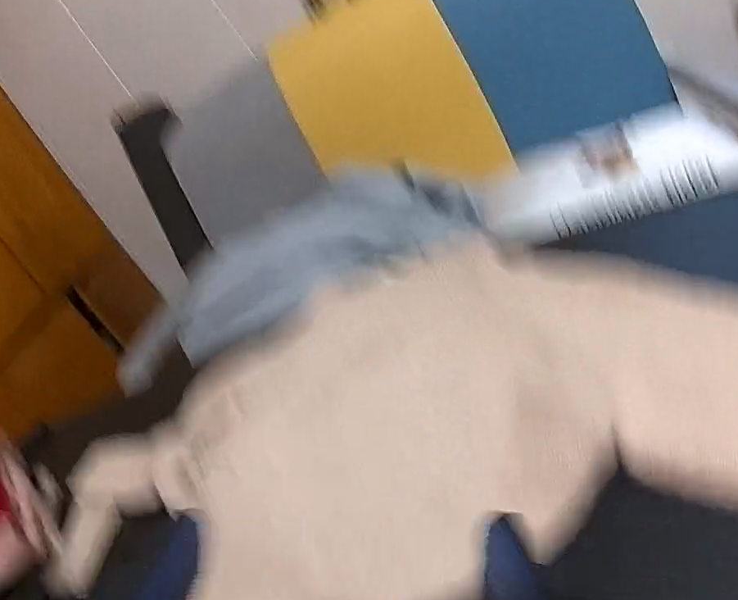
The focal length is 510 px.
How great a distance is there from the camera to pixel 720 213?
1.317 feet

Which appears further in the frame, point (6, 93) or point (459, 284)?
point (6, 93)

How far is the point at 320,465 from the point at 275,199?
0.892 metres

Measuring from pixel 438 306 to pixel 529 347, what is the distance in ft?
0.384

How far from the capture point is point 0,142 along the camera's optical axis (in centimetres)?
120.6

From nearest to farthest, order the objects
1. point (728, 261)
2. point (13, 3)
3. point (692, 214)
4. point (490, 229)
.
point (728, 261)
point (692, 214)
point (490, 229)
point (13, 3)

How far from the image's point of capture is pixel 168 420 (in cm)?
52.8

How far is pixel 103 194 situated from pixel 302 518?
5.138ft

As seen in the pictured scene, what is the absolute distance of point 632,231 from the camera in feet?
1.446

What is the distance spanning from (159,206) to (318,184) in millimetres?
514

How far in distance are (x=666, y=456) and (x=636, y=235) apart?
0.886ft

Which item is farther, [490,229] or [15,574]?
[490,229]

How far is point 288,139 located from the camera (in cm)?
107.0

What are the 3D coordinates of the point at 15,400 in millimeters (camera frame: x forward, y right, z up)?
(1076, -935, -232)

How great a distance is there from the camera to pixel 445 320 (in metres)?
0.422

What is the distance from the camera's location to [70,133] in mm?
1394

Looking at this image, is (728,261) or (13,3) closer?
(728,261)

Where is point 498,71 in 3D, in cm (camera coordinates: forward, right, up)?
(89.0, 25.3, 45.1)

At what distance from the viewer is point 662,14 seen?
92.9 cm

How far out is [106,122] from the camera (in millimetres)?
1361

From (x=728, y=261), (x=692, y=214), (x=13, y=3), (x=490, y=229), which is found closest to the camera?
(x=728, y=261)

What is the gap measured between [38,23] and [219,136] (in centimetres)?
85.2

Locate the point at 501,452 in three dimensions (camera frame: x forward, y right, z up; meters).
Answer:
(0.281, 0.080, -0.088)
